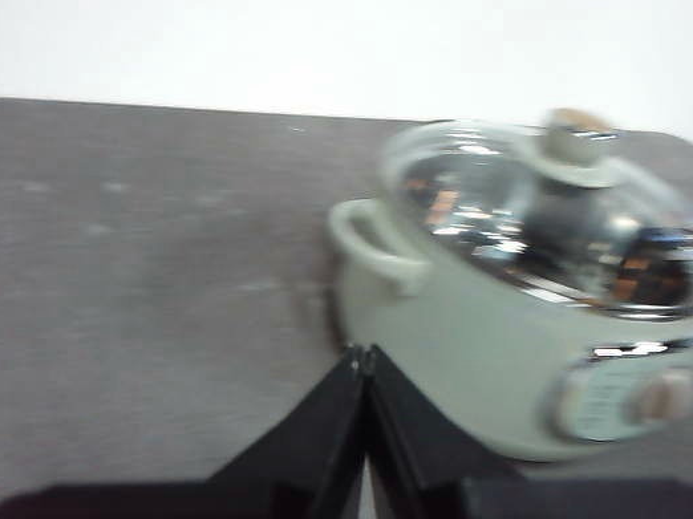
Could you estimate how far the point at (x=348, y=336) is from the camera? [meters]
0.416
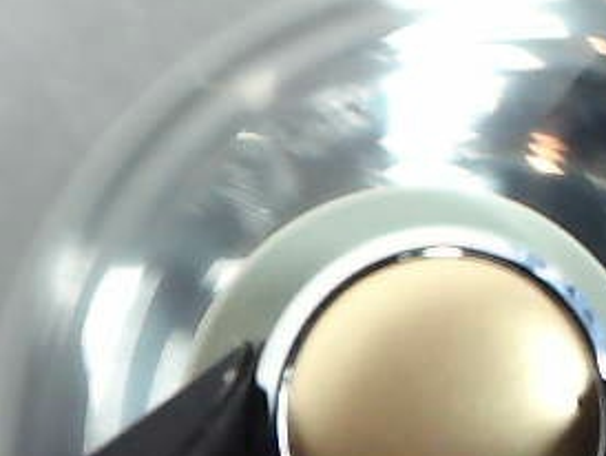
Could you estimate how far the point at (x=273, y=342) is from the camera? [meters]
0.119
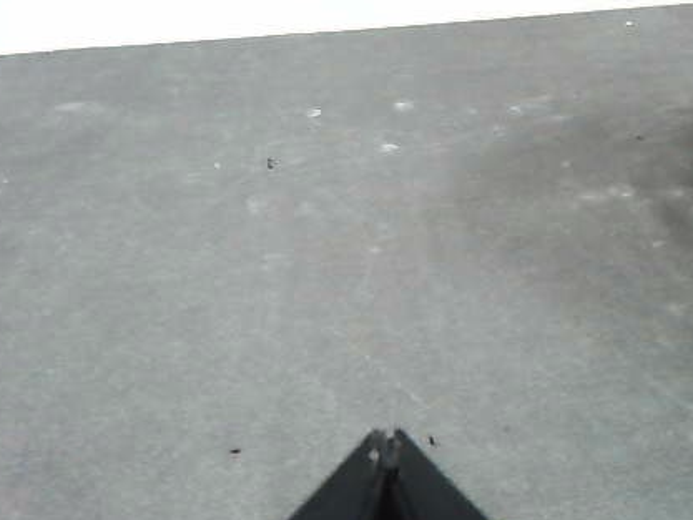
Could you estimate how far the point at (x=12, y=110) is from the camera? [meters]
0.592
